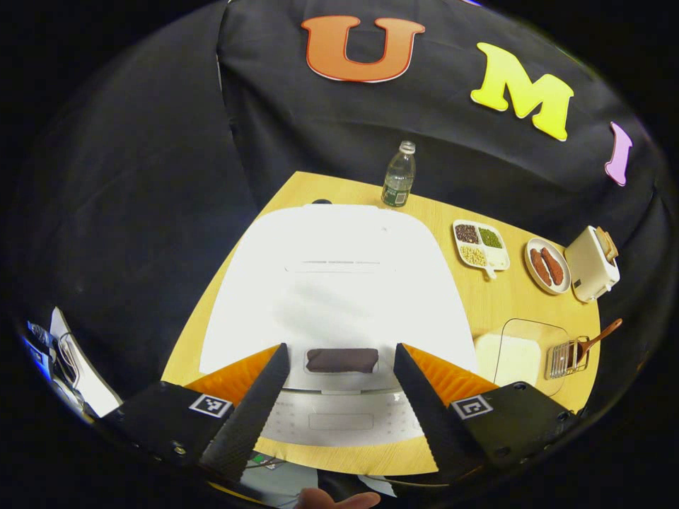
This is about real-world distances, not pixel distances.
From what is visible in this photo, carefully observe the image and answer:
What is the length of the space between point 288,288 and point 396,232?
0.470ft

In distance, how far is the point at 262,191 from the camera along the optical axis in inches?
31.27

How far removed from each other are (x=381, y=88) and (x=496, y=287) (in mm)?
614

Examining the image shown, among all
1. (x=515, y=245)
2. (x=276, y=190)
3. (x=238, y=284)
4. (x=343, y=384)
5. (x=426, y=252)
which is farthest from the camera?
(x=276, y=190)

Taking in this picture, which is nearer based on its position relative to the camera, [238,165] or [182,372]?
[182,372]

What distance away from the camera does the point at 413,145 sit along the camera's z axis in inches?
14.72

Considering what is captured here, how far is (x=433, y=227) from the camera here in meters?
0.511

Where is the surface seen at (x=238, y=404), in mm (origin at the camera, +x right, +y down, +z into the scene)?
(-47, 77, 74)

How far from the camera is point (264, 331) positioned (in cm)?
17.9

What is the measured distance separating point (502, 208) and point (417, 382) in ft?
2.425

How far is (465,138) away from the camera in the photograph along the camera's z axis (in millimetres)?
463

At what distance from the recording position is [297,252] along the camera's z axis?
0.242 meters

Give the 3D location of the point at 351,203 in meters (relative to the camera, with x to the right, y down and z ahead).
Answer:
(0.030, -0.142, 0.544)

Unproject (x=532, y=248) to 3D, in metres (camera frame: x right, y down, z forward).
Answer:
(0.543, -0.021, 0.464)

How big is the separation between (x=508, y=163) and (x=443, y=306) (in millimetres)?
592

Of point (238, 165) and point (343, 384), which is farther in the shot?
point (238, 165)

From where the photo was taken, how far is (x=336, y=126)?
53.6cm

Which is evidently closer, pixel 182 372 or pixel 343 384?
pixel 343 384

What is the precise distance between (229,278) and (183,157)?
22.19 inches

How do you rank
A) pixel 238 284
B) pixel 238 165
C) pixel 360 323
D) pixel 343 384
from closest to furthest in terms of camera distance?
pixel 343 384
pixel 360 323
pixel 238 284
pixel 238 165

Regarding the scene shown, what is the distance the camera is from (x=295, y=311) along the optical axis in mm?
195

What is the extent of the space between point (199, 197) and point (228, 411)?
0.747 metres

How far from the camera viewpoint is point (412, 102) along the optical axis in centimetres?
42.9
